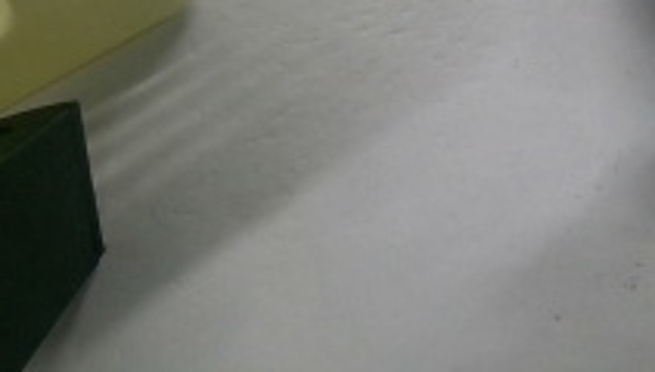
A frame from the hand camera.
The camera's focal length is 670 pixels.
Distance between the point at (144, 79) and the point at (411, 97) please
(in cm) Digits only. 4.1
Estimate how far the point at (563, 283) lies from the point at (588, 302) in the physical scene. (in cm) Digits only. 0.4
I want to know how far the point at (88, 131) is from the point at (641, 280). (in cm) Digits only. 8.2
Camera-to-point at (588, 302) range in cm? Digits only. 9.0
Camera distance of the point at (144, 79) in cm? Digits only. 10.4
